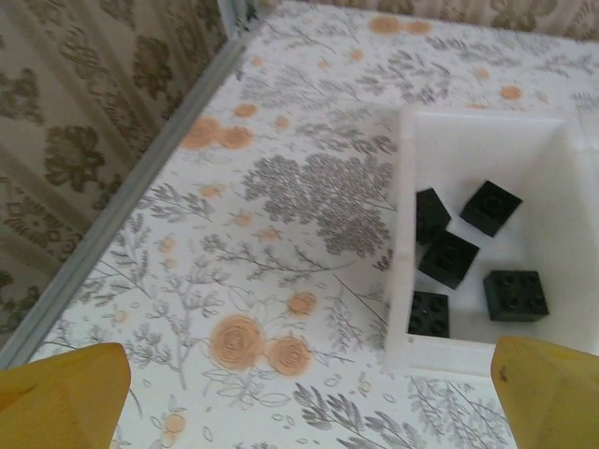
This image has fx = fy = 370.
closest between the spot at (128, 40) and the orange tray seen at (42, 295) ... Not in this picture.
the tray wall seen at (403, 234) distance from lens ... 21.7 cm.
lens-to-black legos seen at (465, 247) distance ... 26.6 cm.
